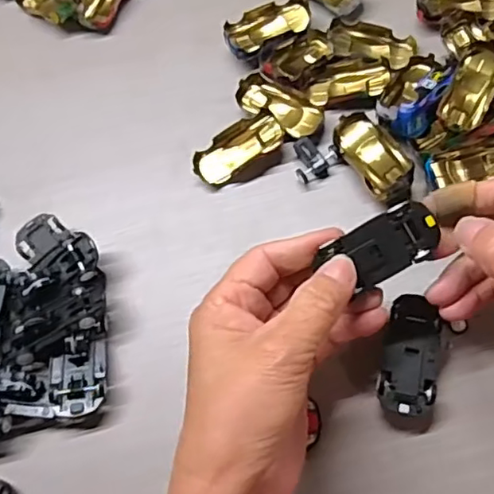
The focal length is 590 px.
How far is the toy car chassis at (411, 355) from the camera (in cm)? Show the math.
Edge pixels: (420, 295), (403, 429)
Real size ≈ 7.6 cm
Size in pixels = √((420 - 403)² + (429 - 295)²) = 135 px
Depth = focal length · real size / size in pixels = 590 · 7.6 / 135 = 33.2 cm
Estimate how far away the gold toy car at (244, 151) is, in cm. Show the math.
Edge pixels: (200, 180), (279, 126)
Real size ≈ 6.5 cm
Size in pixels = √((279 - 200)² + (180 - 126)²) = 96 px
Depth = focal length · real size / size in pixels = 590 · 6.5 / 96 = 39.9 cm
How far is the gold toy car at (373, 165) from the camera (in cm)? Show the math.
Edge pixels: (341, 118), (410, 198)
Real size ≈ 6.9 cm
Size in pixels = √((410 - 341)² + (198 - 118)²) = 106 px
Depth = focal length · real size / size in pixels = 590 · 6.9 / 106 = 38.4 cm
